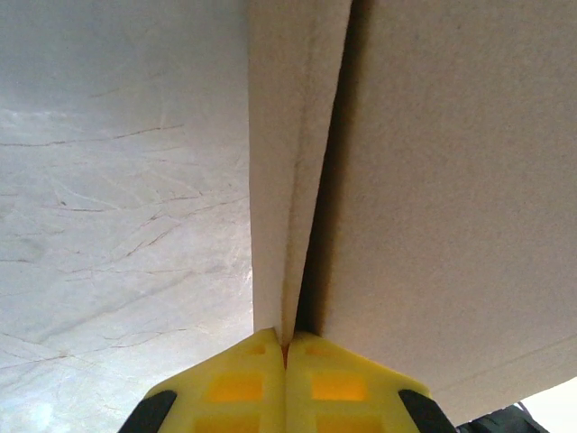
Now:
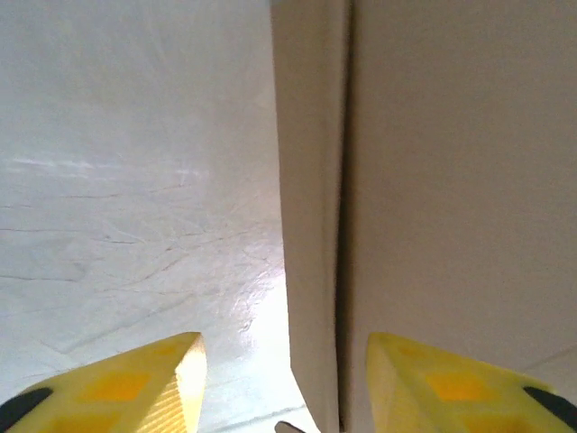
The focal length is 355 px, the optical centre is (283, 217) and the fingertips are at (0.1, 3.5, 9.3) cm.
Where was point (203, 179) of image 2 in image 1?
[192, 120]
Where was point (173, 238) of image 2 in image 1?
[158, 203]
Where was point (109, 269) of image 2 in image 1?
[74, 245]
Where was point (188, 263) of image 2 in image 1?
[183, 235]
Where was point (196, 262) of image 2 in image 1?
[193, 233]
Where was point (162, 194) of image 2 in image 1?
[134, 140]
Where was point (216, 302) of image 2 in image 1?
[222, 280]
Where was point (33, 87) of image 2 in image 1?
out of view
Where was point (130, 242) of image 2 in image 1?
[97, 209]
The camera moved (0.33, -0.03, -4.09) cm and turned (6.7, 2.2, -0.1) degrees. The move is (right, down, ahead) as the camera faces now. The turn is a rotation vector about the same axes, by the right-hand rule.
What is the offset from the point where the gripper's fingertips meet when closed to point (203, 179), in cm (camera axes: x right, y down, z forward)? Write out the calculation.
Same point in image 1: (192, 120)
Lens distortion: small
Without the rotation = (192, 120) rotated by (-6.7, -2.2, 0.1) degrees = (180, 162)
Shift in x = 180 - 203 = -23 px
Pixels from centre = 180 - 283 = -103 px
Depth = (focal length * move right - pixels from centre * move ahead) / shift = (355 * 0.33 - (-103) * (-4.09)) / (-23) = (117.15 - 421.27) / (-23) = -304.12 / (-23) = 13.2 cm
Right of the camera = (x - centre x) * depth / focal length = (203 - 283) * 13.2 / 355 = -3.0 cm
Down from the camera = (y - centre y) * depth / focal length = (179 - 217) * 13.2 / 355 = -1.4 cm
From the fingertips = (right, down, depth) - fingertips = (-3.0, -1.4, 13.2) - (0.1, 3.5, 9.3) = (-3.1, -4.9, 3.9) cm
Would closing now pinch that exact spot? no
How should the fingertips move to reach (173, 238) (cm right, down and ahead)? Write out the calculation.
Same point in image 1: (158, 203)
Lens distortion: small
Without the rotation = (158, 203) rotated by (-6.7, -2.2, 0.1) degrees = (142, 244)
Shift in x = 142 - 173 = -31 px
Pixels from centre = 142 - 283 = -141 px
Depth = (focal length * move right - pixels from centre * move ahead) / shift = (355 * 0.33 - (-141) * (-4.09)) / (-31) = (117.15 - 576.69) / (-31) = -459.54 / (-31) = 14.8 cm
Right of the camera = (x - centre x) * depth / focal length = (173 - 283) * 14.8 / 355 = -4.6 cm
Down from the camera = (y - centre y) * depth / focal length = (238 - 217) * 14.8 / 355 = 0.9 cm
From the fingertips = (right, down, depth) - fingertips = (-4.6, 0.9, 14.8) - (0.1, 3.5, 9.3) = (-4.7, -2.6, 5.5) cm
Would closing now pinch that exact spot? no
